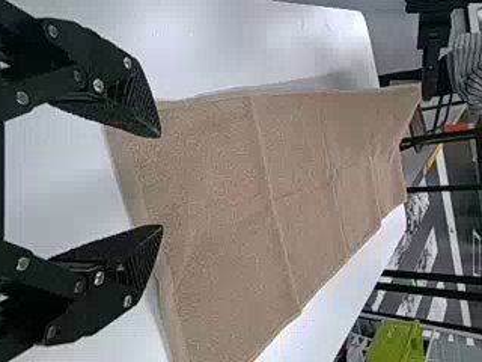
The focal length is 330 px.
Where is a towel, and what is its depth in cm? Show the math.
Position in the image: (270, 187)
Endpoints: (262, 92), (271, 338)
Size in pixels = sqrt((271 - 262)**2 + (338 - 92)**2) = 246 px
Actual size ~ 34.1 cm
Distance = focal length * actual size / size in pixels = 330 * 34.1 / 246 = 45.7 cm
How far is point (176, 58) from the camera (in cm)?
36.1
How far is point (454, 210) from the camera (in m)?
5.538
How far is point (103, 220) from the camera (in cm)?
28.5
